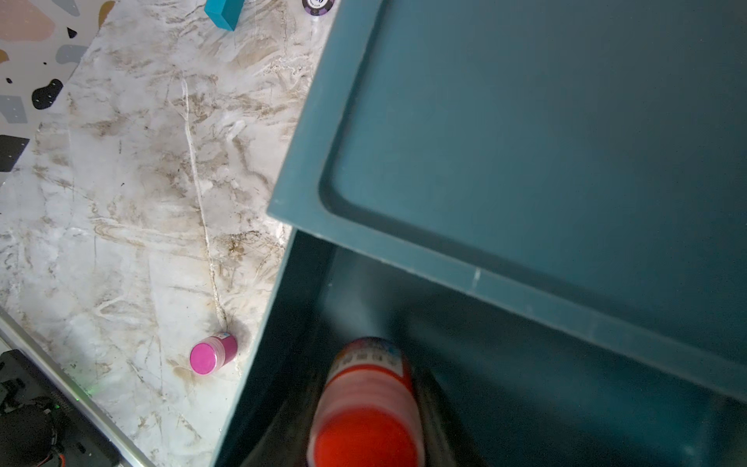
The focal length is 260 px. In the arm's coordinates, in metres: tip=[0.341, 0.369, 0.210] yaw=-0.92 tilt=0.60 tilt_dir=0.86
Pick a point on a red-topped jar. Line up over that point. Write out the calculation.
Red-topped jar: pixel (364, 437)
Going straight down, the gripper lands at: (369, 381)
Error right in the picture ≈ 0.003 m
Error up in the picture ≈ -0.001 m
Picture right, in the arm's axes = (cos(yaw), sin(yaw)) = (cos(-0.92), sin(-0.92)) = (0.606, -0.796)
Picture up, in the arm's axes = (-sin(yaw), cos(yaw)) = (0.796, 0.606)
Move = error right × picture right + error up × picture up = 0.003 × (0.606, -0.796) + (-0.001) × (0.796, 0.606) = (0.001, -0.003) m
New position = tip + move = (0.341, 0.369) + (0.001, -0.003) = (0.342, 0.366) m
Length of the move = √(0.001² + (-0.003)²) = 0.003 m
Lined up before the move (within 0.02 m)? 0.003 < 0.02, so yes
